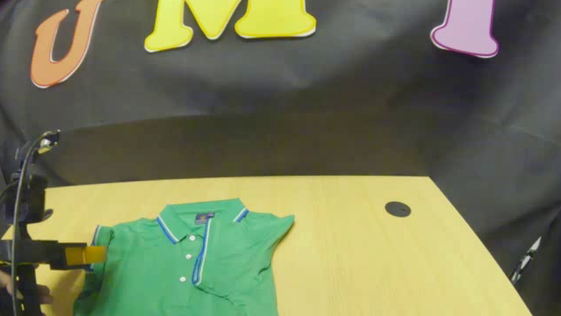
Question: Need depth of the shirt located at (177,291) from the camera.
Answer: 0.331 m

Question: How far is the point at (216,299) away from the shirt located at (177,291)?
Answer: 0.061 m

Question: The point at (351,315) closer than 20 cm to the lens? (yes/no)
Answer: No

